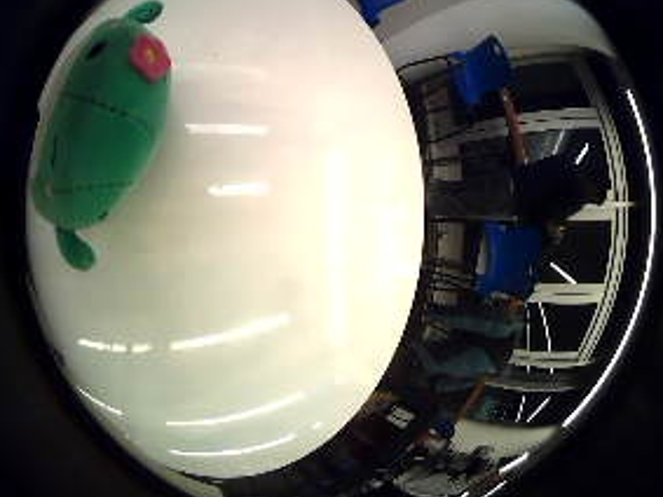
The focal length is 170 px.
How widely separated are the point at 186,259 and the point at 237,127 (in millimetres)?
108

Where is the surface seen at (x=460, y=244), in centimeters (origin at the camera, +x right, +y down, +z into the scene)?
(172.2, 2.7, 200.6)

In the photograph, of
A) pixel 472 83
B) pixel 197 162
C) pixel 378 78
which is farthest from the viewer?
pixel 472 83

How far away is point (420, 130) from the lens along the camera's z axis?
1659mm

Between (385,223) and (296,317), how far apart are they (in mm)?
155

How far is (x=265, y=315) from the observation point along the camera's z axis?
149 mm

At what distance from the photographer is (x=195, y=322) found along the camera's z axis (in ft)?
0.38

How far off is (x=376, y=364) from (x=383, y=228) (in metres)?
0.23

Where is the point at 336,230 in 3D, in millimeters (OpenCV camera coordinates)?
(5, -18, 178)

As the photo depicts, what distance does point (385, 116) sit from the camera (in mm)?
194

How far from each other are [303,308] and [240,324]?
0.06 m

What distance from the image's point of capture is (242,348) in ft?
0.46

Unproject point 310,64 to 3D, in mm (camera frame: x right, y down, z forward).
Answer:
(-26, -194, 120)

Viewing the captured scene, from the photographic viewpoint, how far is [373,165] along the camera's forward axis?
0.638 feet

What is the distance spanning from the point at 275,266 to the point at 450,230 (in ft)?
8.28

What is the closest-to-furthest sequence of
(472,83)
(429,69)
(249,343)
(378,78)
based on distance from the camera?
(249,343) → (378,78) → (472,83) → (429,69)

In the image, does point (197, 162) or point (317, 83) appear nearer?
point (197, 162)

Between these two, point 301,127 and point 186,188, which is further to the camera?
point 301,127

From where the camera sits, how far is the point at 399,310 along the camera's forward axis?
0.28 meters

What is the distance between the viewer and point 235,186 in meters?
0.12

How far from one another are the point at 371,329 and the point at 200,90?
0.33 meters

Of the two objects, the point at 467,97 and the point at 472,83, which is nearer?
the point at 472,83

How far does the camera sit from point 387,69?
0.603 feet
